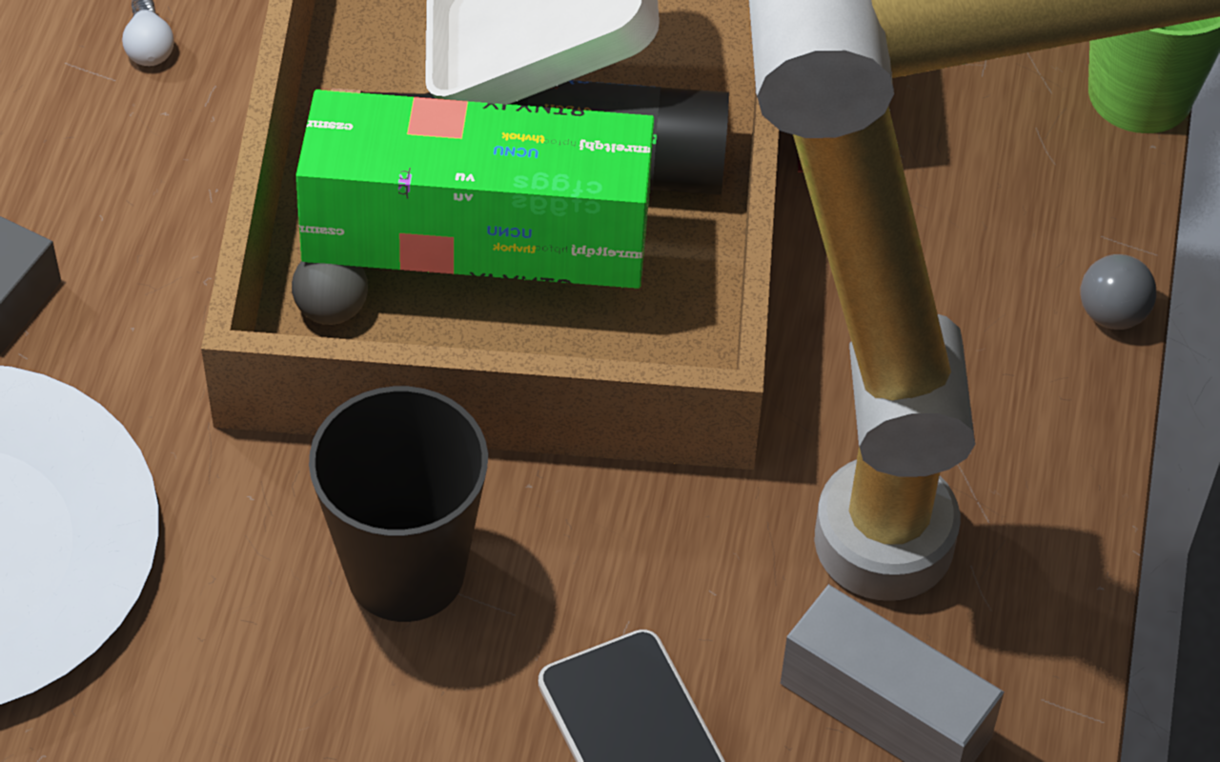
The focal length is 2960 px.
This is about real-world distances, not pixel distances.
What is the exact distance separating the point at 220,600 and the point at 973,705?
40.2cm

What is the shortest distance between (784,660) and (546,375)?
7.77 inches

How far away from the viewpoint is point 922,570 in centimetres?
155.9

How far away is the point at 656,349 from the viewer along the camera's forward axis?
5.481 ft

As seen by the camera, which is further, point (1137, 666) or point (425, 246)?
point (1137, 666)

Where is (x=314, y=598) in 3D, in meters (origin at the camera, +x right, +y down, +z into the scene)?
(-0.158, 0.116, 1.575)

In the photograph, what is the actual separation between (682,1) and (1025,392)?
345mm

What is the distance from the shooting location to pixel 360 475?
155.8 cm

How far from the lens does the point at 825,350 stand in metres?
1.676

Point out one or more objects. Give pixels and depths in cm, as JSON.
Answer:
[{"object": "ball", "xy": [1118, 291], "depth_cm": 165.7}, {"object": "bulb", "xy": [147, 35], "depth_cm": 176.3}]

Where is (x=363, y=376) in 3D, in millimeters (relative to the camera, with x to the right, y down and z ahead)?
(-132, -2, 1585)

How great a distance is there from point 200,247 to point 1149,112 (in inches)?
22.24

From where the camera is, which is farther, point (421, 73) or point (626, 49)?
point (421, 73)

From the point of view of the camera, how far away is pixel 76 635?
1542 millimetres

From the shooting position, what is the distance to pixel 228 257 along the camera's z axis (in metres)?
1.611

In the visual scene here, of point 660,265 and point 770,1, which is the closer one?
point 770,1

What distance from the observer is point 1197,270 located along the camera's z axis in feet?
8.935

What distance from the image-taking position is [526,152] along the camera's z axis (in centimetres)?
161.8
